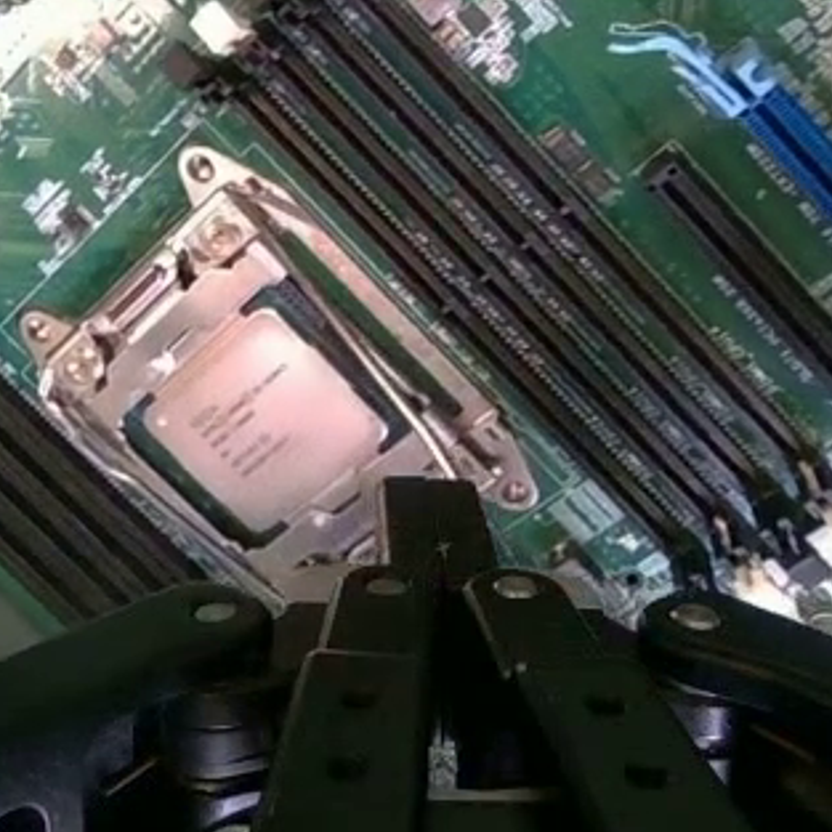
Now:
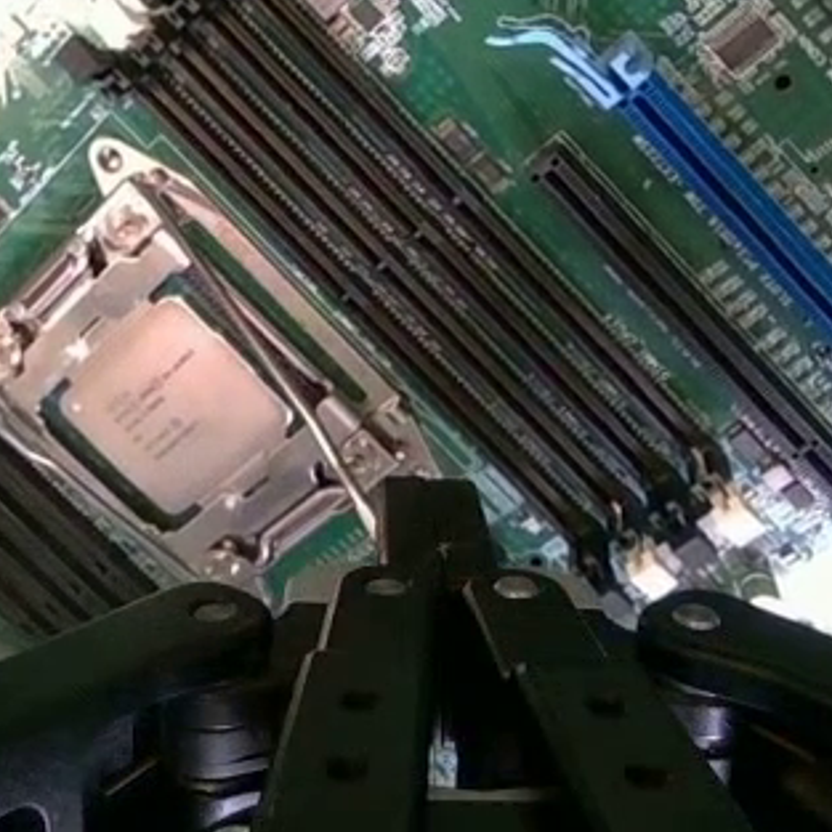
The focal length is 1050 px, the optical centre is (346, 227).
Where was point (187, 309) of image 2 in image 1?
[280, 322]
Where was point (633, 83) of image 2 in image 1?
[759, 91]
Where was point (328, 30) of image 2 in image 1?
[433, 36]
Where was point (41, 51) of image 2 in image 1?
[131, 57]
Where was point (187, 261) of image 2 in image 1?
[282, 273]
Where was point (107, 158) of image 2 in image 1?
[197, 167]
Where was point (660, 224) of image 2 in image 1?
[773, 235]
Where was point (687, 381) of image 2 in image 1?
[795, 395]
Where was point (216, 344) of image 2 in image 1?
[310, 357]
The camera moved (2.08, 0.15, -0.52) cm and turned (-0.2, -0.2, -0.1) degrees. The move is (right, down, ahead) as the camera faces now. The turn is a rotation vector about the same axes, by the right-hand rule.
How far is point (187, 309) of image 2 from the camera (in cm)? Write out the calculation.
Match in image 1: (280, 322)
Lens distortion: small
Without the rotation = (280, 322) rotated by (0.2, 0.2, 0.1) degrees = (284, 318)
Parallax in x = 284 - 187 = 97 px
Pixels from centre = 284 - 346 = -62 px
Depth = (focal length * move right - pixels from centre * move ahead) / parallax = (1050 * 2.08 - (-62) * (-0.52)) / 97 = (2184 - 32.24) / 97 = 2151.76 / 97 = 22.2 cm
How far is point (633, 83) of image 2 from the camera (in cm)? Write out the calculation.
Match in image 1: (759, 91)
Lens distortion: small
Without the rotation = (759, 91) rotated by (0.2, 0.2, 0.1) degrees = (764, 88)
Parallax in x = 764 - 633 = 131 px
Pixels from centre = 764 - 346 = 418 px
Depth = (focal length * move right - pixels from centre * move ahead) / parallax = (1050 * 2.08 - 418 * (-0.52)) / 131 = (2184 - (-217.36)) / 131 = 2401.36 / 131 = 18.3 cm
